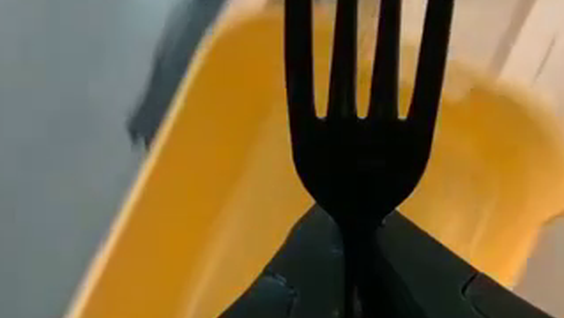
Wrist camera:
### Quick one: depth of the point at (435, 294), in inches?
It's 2.7 inches away.

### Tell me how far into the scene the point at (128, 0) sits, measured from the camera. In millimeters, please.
Looks like 1037 millimeters.

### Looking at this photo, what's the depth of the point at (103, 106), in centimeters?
The point at (103, 106) sits about 104.1 centimeters away.

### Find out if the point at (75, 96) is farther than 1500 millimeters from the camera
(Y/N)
N

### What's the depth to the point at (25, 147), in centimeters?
Approximately 107.9 centimeters.

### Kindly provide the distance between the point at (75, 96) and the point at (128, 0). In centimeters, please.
Around 19.9 centimeters.

